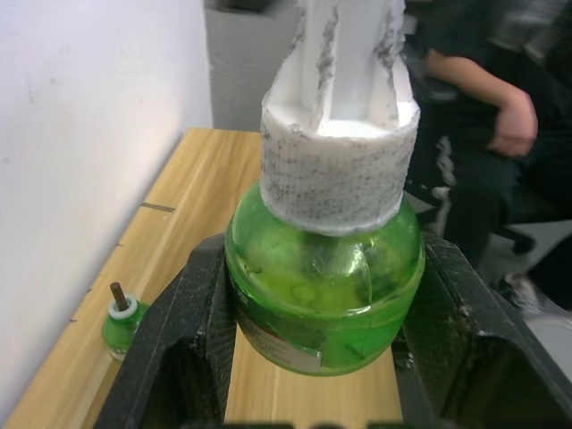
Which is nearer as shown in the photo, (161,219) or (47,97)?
(47,97)

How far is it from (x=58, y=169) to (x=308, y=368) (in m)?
0.310

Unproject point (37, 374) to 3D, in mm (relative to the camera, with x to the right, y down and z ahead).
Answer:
(-197, 129, 278)

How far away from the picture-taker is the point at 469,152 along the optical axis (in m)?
0.895

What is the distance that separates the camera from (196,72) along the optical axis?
0.670 m

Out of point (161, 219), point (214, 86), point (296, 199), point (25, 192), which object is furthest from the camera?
point (214, 86)

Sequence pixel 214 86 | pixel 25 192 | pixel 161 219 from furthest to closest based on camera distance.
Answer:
pixel 214 86
pixel 161 219
pixel 25 192

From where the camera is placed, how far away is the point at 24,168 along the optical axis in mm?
263

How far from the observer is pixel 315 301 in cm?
6.2

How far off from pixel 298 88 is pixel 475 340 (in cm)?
5.0

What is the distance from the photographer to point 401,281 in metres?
0.066

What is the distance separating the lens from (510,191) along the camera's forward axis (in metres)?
0.886

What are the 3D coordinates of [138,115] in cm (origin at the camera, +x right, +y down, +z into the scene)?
(-18.5, -12.1, 44.6)

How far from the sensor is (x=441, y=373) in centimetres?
6.5

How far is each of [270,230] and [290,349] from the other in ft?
0.080

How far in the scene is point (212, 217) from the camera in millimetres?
433

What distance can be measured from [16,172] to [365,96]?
0.949 feet

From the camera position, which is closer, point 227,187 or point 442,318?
point 442,318

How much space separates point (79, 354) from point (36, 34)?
0.826 ft

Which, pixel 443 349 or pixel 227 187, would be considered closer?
pixel 443 349

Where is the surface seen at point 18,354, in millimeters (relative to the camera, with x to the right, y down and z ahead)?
(-207, 110, 272)

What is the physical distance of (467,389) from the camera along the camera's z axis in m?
0.062
